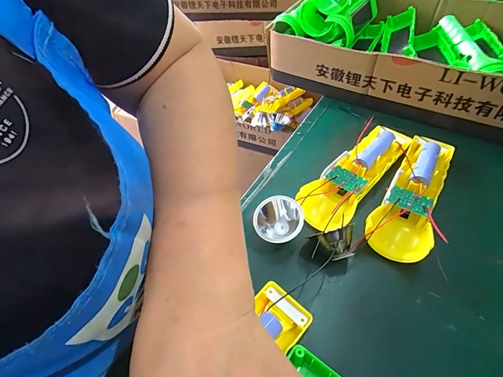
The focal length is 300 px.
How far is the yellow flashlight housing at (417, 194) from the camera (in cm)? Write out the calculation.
Edge pixels: (420, 136), (394, 261)
Physical size ≈ 12.5 cm
Size in the image = √((420 - 394)² + (261 - 136)²) = 128 px
Distance from the camera = focal length · physical size / size in the image = 300 · 12.5 / 128 = 29.3 cm
